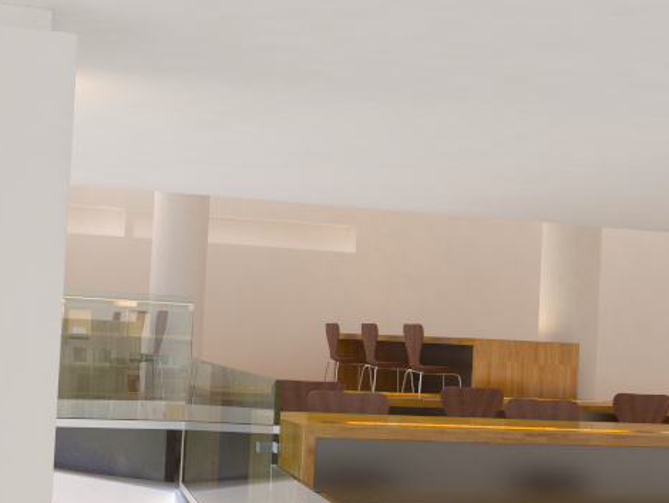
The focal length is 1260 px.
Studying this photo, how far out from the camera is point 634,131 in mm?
1731

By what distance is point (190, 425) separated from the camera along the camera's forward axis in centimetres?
747

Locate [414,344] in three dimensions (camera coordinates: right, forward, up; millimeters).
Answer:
(565, 8880, -652)

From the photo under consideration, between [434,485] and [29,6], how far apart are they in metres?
3.93

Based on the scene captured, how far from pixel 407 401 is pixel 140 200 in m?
4.79

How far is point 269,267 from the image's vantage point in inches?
463

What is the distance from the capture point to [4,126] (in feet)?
3.80

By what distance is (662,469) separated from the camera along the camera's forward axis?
5.20 meters

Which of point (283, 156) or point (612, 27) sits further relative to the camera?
point (283, 156)

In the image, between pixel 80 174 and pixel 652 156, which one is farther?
pixel 80 174

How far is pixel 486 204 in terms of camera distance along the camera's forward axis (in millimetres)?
2704

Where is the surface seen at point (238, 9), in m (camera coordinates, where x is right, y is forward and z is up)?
(-0.09, 1.18, 0.22)

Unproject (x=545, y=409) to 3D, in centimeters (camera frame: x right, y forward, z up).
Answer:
(101, 603, -76)

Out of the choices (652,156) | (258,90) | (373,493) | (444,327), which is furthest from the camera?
(444,327)

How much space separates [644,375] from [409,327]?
3.15 m

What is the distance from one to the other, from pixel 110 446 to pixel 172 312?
3.07 feet

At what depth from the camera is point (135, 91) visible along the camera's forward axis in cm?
161

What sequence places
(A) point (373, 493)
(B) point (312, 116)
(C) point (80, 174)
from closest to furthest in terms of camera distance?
(B) point (312, 116) < (C) point (80, 174) < (A) point (373, 493)

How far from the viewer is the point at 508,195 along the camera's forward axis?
8.30ft

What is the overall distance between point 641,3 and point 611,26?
8 centimetres

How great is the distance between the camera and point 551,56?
1310mm

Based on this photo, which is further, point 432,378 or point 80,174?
point 432,378

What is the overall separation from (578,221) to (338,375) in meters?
8.50
